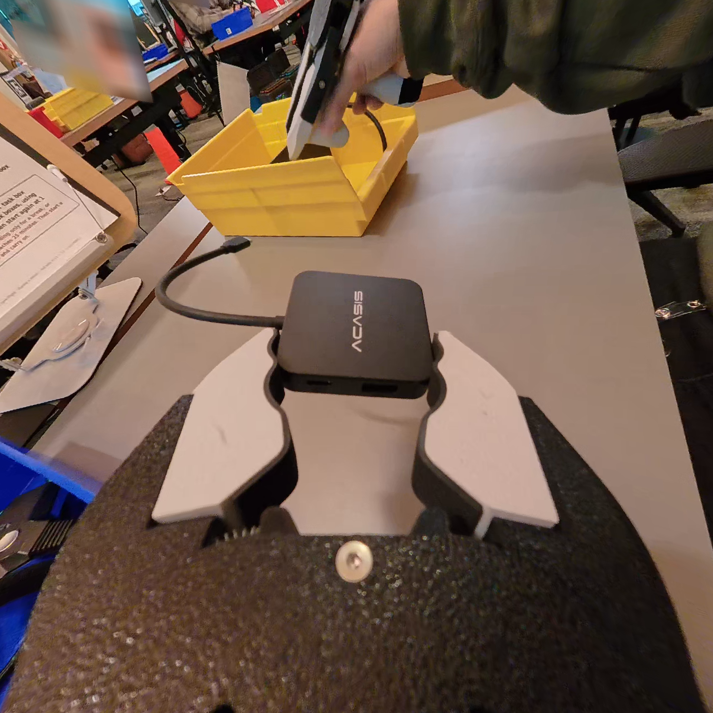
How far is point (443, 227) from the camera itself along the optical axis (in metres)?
0.349

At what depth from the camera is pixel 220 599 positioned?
4.5 cm

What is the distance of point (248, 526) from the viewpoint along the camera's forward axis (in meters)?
0.067

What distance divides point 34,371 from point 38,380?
0.086 ft

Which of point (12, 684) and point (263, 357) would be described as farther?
point (263, 357)

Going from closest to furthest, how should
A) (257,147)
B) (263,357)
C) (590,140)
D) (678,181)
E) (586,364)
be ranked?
1. (263,357)
2. (586,364)
3. (678,181)
4. (590,140)
5. (257,147)

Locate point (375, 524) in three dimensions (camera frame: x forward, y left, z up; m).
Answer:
(0.199, -0.013, -0.112)

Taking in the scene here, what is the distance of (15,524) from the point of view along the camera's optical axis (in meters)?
0.229

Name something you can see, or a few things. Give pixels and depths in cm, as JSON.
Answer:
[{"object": "white paper sheet", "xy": [35, 220], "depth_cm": 33.0}, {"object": "black switch", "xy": [355, 324], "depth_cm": 12.3}, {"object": "wooden board", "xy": [88, 173], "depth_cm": 37.2}]

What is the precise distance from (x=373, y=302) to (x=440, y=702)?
11.5cm

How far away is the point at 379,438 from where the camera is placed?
232 millimetres

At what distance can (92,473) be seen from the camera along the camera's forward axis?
29.6 centimetres

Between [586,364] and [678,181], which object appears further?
[678,181]

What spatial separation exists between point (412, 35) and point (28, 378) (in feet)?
2.022

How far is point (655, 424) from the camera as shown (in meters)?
0.185

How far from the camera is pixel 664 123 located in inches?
54.57

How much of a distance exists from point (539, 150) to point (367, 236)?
24.0cm

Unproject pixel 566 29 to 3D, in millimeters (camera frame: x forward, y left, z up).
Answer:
(229, -161, 250)
